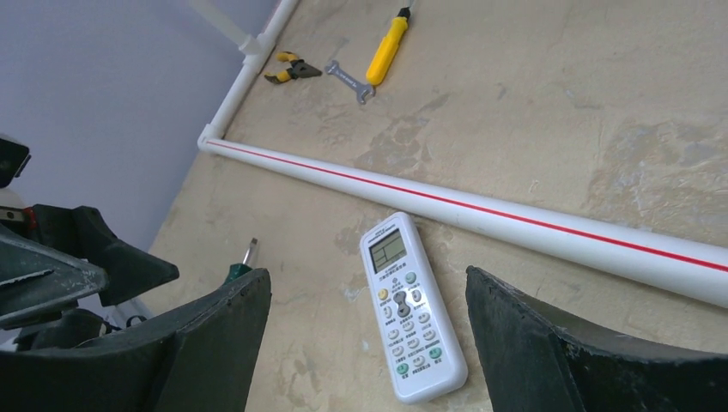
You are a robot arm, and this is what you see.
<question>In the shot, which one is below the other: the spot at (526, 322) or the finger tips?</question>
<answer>the spot at (526, 322)</answer>
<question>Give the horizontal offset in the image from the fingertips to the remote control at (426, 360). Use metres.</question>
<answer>0.035 to the right</answer>
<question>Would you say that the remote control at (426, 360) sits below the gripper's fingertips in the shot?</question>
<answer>yes</answer>
